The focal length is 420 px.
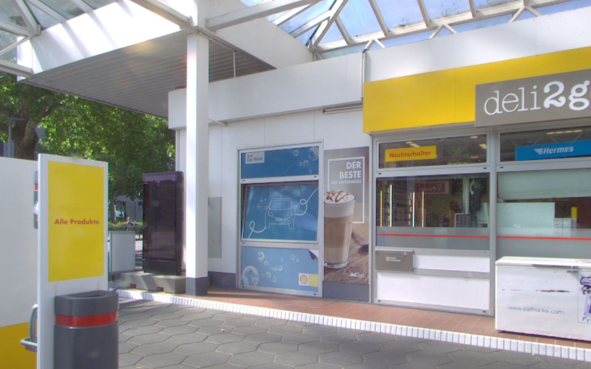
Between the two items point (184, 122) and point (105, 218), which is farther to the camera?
point (184, 122)

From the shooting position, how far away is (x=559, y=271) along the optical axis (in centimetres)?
481

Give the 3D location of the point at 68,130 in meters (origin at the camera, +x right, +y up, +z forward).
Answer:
(-15.57, 3.52, 31.19)

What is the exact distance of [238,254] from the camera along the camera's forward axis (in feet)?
28.8

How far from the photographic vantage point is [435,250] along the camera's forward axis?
6522 millimetres

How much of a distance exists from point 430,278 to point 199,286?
429 cm

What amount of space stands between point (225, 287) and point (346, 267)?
9.39 ft

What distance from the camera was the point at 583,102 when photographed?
17.3 feet

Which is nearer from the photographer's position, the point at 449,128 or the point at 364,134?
the point at 449,128

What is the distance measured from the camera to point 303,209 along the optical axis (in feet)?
26.4

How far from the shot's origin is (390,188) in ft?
27.3

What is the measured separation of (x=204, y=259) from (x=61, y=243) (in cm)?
558

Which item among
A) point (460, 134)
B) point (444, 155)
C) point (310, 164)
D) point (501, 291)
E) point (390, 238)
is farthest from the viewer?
point (444, 155)

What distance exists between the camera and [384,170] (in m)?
7.90

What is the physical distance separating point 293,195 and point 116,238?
5.41 metres

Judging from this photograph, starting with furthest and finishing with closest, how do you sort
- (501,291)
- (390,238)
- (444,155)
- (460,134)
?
(444,155), (390,238), (460,134), (501,291)

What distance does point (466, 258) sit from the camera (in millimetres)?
6282

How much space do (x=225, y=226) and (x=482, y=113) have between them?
216 inches

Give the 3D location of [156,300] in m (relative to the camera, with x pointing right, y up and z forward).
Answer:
(-2.65, -2.14, 8.23)

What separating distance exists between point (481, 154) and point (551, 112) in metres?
3.45

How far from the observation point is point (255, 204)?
8.76 meters

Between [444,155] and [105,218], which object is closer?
[105,218]

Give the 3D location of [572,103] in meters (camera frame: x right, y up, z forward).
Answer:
(3.63, 1.03, 5.34)
